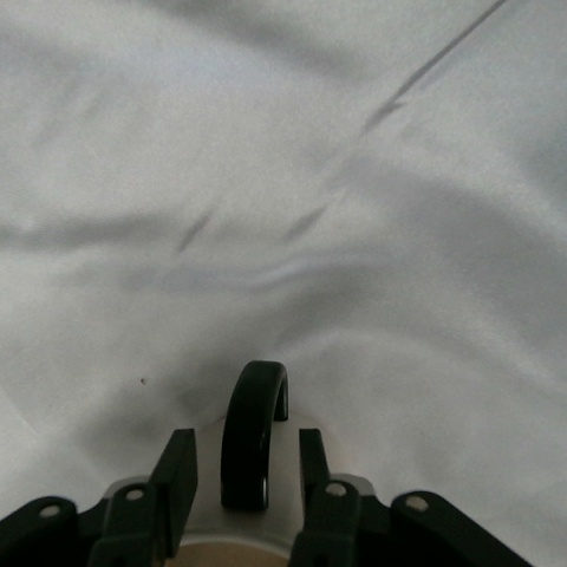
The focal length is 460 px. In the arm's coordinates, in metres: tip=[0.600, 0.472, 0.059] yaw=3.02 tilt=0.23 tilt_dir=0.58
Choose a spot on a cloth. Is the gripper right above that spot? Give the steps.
Cloth: pixel (157, 195)
Where the gripper would land: (246, 451)
Error right in the picture ≈ -0.050 m
Error up in the picture ≈ 0.088 m
Picture right, in the arm's axes = (cos(yaw), sin(yaw)) = (cos(3.02), sin(3.02)) = (-0.993, 0.121)
Picture up, in the arm's axes = (-sin(yaw), cos(yaw)) = (-0.121, -0.993)
Move = error right × picture right + error up × picture up = -0.050 × (-0.993, 0.121) + 0.088 × (-0.121, -0.993) = (0.039, -0.093) m
Target = tip + move = (0.600, 0.472) + (0.039, -0.093) = (0.639, 0.379) m
Distance to move = √(0.039² + (-0.093)²) = 0.101 m
Lined up (within 0.02 m)? 0.101 ≥ 0.02, so no
